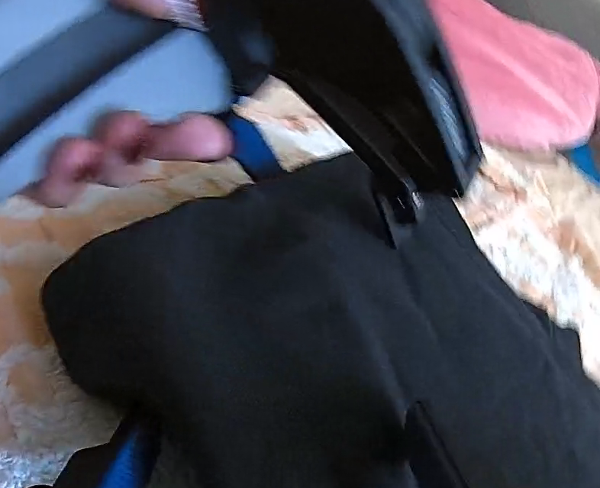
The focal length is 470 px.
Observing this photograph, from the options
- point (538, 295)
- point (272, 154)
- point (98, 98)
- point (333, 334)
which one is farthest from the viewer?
point (538, 295)

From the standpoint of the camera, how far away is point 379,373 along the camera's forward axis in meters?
0.132

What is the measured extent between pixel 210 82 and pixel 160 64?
1.7 centimetres

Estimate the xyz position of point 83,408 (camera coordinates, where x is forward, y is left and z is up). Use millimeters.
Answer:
(123, 65, -48)

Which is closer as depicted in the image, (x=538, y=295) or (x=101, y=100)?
(x=101, y=100)

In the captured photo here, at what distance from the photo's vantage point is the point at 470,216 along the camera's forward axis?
0.362 m

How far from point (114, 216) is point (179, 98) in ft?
0.344

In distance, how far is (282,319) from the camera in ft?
0.447

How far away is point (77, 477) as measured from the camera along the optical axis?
76 millimetres

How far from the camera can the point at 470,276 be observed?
207 millimetres

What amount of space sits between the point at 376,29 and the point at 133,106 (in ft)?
0.191

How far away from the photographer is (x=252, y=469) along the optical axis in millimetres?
100

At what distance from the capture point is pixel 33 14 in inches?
2.85

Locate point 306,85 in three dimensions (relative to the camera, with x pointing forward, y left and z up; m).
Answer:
(0.141, -0.002, 0.050)

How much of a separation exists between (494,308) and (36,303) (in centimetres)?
18.8

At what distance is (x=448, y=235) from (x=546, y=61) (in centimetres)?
64.5

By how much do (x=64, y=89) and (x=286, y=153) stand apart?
0.216 m

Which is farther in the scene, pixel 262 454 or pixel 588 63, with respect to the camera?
pixel 588 63

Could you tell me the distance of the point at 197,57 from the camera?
10.7cm

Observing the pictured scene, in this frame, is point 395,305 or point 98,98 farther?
point 395,305

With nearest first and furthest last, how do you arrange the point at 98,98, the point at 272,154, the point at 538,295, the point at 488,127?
1. the point at 98,98
2. the point at 272,154
3. the point at 538,295
4. the point at 488,127

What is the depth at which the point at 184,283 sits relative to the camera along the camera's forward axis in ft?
0.441

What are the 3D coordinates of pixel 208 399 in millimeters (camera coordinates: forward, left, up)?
(108, 22, -38)
